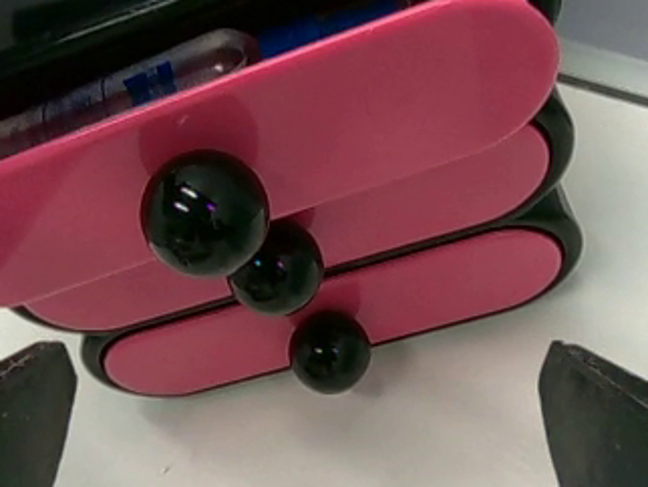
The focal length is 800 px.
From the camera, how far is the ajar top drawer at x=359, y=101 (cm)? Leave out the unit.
18.5
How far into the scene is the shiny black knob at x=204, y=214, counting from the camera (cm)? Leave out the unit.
18.1
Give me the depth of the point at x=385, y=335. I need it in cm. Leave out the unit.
31.3
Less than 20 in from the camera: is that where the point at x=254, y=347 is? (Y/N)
Y.
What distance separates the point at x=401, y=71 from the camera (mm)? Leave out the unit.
180
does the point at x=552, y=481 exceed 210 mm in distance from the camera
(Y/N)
Y.
